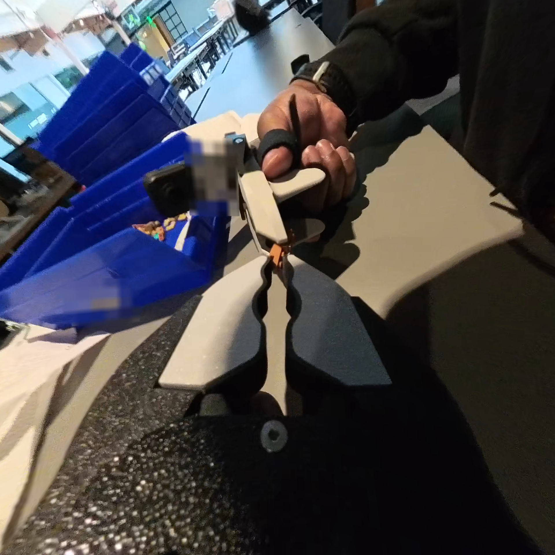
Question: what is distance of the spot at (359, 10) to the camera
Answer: 41.4 inches

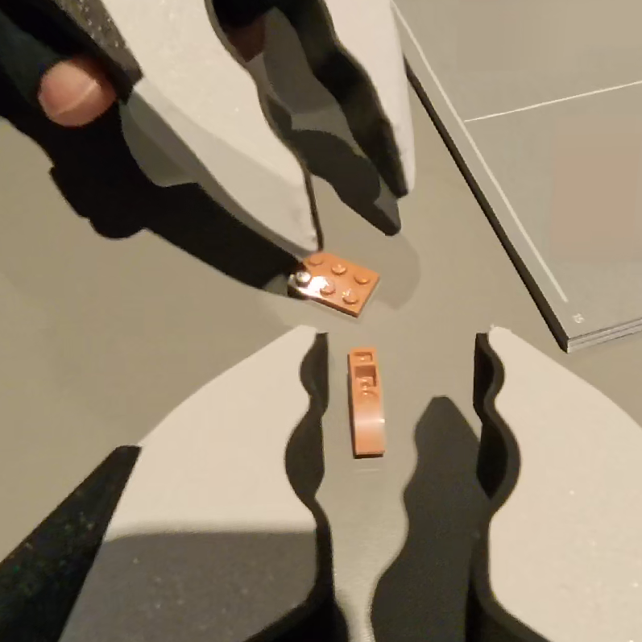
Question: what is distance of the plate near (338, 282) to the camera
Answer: 7.9 inches

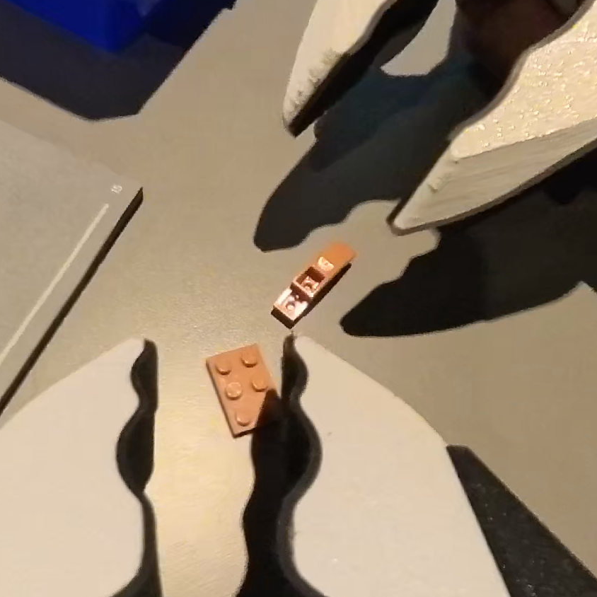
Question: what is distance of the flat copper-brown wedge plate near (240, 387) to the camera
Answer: 6.2 inches

